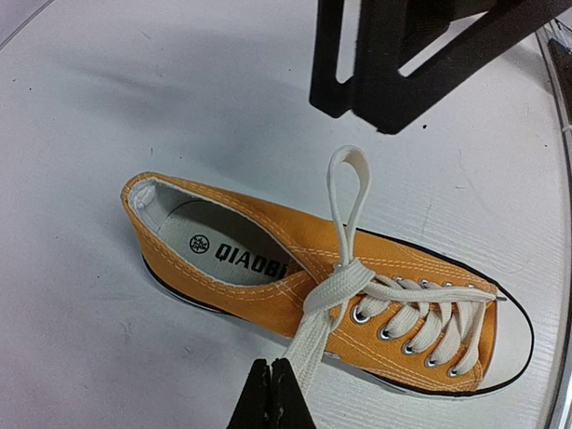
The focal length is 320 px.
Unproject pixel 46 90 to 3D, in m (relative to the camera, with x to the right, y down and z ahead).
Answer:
(-0.237, -0.122, 0.235)

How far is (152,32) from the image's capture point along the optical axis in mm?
268

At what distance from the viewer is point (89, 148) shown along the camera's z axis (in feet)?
0.703

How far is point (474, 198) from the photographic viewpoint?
224 mm

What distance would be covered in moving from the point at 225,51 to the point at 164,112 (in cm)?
8.5

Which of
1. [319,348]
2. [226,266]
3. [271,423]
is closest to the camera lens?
[271,423]

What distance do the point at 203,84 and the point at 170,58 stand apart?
5.2 cm

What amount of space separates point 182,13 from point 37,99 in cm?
17.7

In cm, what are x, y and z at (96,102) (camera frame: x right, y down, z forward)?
(-16.6, -9.8, 23.1)

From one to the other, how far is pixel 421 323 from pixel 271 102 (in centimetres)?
19.1

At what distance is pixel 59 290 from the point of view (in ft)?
0.569

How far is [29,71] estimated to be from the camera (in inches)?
9.65

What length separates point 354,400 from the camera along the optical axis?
16.6cm

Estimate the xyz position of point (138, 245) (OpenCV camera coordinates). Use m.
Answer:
(-0.096, 0.020, 0.191)

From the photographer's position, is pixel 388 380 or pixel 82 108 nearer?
pixel 388 380

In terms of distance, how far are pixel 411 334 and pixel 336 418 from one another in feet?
0.256

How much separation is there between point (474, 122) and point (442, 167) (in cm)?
7.6

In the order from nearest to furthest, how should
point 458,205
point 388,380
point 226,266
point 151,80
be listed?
1. point 388,380
2. point 226,266
3. point 458,205
4. point 151,80

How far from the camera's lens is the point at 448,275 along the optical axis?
0.161 metres

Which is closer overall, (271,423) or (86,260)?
(271,423)

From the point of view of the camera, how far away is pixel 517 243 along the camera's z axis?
0.213 metres

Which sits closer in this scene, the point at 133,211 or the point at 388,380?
the point at 133,211

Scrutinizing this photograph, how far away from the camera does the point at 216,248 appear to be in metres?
0.173
